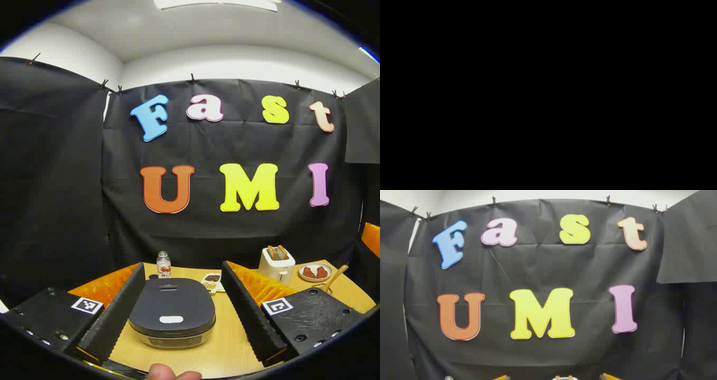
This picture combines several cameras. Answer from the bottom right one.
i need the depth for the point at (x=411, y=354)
776 mm

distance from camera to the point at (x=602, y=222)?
1152 mm

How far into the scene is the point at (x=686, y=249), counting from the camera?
876 mm

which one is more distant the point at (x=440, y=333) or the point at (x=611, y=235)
the point at (x=611, y=235)

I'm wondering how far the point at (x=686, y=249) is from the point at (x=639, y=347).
803 mm

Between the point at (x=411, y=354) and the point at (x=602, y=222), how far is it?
1647 mm

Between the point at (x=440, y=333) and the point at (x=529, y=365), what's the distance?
575 mm

